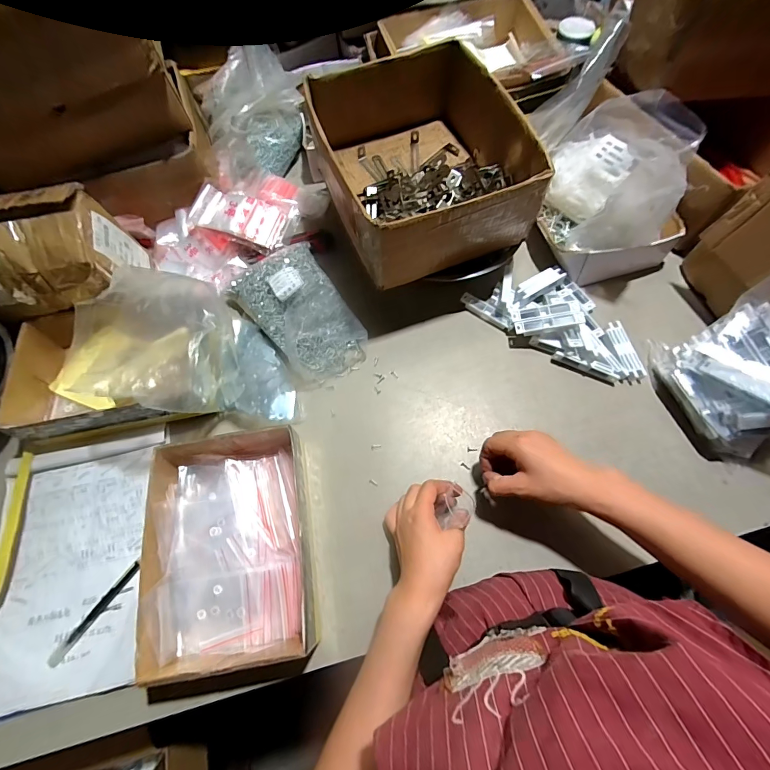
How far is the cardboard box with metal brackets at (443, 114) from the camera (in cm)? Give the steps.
Endpoints: (396, 55), (468, 260)
Actual span ≈ 31.9 cm
Span in the image = √((468 - 396)² + (260 - 55)²) = 217 px
Focal length ≈ 380 px
Depth = focal length · actual span / span in the image = 380 · 31.9 / 217 = 55.9 cm
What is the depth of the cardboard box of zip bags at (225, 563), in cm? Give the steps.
Endpoints: (230, 432), (228, 687)
Actual span ≈ 30.3 cm
Span in the image = √((230 - 228)² + (687 - 432)²) = 255 px
Depth = focal length · actual span / span in the image = 380 · 30.3 / 255 = 45.2 cm
